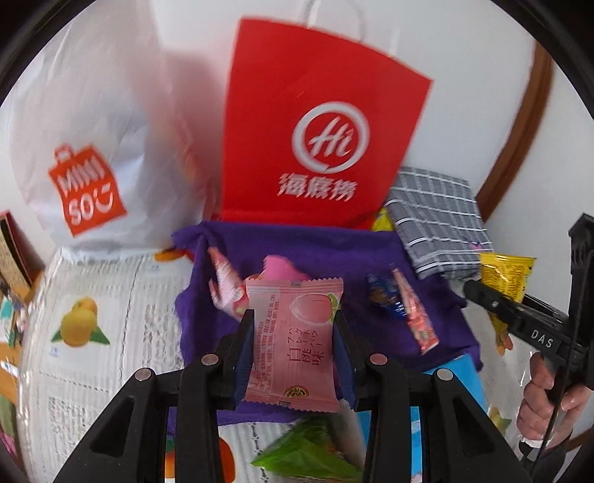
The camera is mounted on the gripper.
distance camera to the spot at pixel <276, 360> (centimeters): 9.6
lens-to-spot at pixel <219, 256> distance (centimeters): 20.7
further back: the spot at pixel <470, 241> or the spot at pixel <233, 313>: spot at pixel <470, 241>
